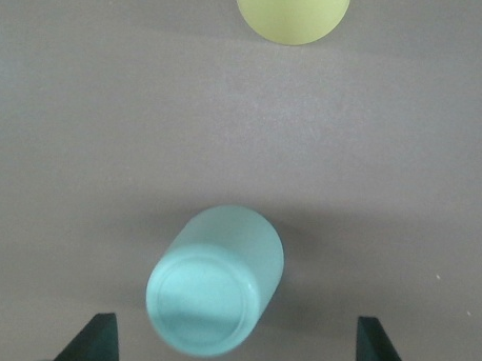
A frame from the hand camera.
How far forward until the jaws are level with the blue cup at x=213, y=284? A rough figure will do. Spell it out.
Answer:
Three centimetres
Would lining up on the blue cup at x=213, y=284 mean heading right?
Answer:
No
